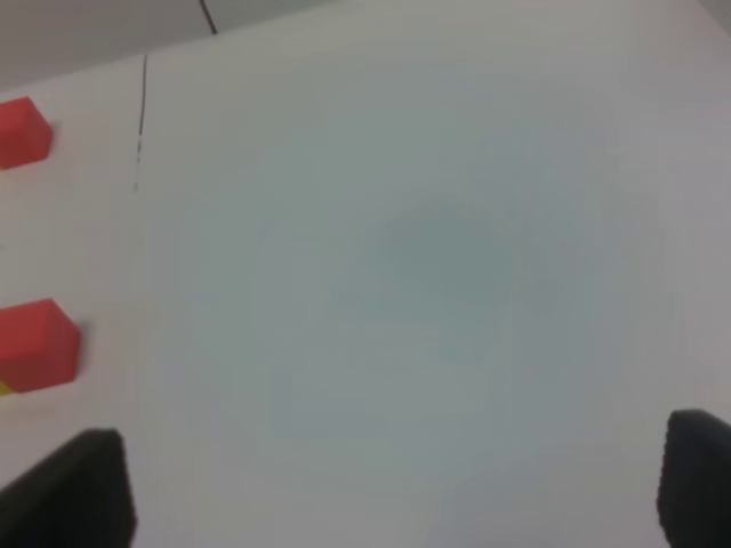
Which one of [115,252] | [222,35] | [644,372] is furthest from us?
[222,35]

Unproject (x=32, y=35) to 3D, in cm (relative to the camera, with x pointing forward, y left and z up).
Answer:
(60.1, 28.6, 21.0)

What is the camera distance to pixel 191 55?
59.7cm

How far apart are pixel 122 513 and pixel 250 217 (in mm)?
352

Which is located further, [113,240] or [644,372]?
[113,240]

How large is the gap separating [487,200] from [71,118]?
348 mm

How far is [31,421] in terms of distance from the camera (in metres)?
0.378

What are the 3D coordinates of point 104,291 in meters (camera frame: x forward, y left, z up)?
(0.433, 0.161, -0.008)

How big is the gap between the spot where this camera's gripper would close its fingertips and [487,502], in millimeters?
214

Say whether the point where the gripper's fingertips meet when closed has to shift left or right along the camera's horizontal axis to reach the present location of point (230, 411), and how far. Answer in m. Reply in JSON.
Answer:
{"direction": "left", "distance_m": 0.075}

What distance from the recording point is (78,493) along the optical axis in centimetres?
10.0

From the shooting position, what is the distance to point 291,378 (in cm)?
37.2

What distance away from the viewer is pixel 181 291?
1.389ft

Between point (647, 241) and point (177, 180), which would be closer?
point (647, 241)

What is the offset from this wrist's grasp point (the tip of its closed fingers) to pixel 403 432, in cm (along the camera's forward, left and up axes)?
(22.3, -1.6, -4.6)

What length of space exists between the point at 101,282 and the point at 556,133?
12.30 inches

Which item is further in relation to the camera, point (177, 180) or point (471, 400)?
point (177, 180)

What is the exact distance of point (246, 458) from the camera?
13.63 inches

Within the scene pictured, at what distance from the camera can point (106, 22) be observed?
605 millimetres

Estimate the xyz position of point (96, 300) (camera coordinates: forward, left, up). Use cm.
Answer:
(42.9, 16.5, -1.4)

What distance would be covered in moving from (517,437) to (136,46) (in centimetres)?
49.3

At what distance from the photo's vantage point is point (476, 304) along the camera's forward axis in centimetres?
38.4

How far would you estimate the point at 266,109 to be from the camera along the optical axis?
0.531m

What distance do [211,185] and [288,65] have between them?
0.473ft

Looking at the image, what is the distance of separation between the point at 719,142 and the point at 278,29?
367 mm

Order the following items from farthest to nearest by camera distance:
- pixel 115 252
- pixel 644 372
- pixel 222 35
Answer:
pixel 222 35 > pixel 115 252 > pixel 644 372

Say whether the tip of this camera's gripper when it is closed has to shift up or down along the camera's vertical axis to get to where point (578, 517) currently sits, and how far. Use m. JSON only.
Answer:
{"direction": "down", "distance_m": 0.075}
